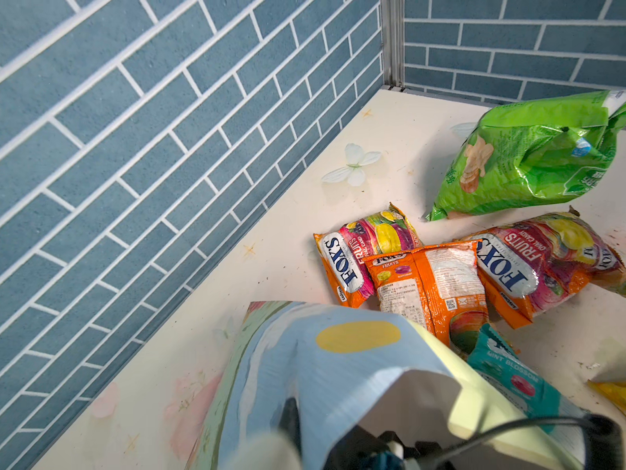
Query: Tell me the distance between the camera and the spot at pixel (150, 409).
Result: ~14.8 in.
Query: At what distance from the camera does the spot at pixel (227, 37) appear?
Result: ~14.9 in.
Query: Is the spot at pixel (326, 169) less than 10 in away from where the picture was taken?
Result: No.
Query: Kindly provide the distance between the spot at pixel (227, 37) and the spot at pixel (60, 275).
Result: ~14.9 in.
Query: distance from camera to the spot at pixel (31, 154)?
Result: ~10.9 in.
Query: distance from camera to the spot at pixel (231, 73)?
Result: ~15.8 in.
Query: Has the spot at pixel (49, 17) got more than 4.7 in of space between it and the camera?
Result: Yes.
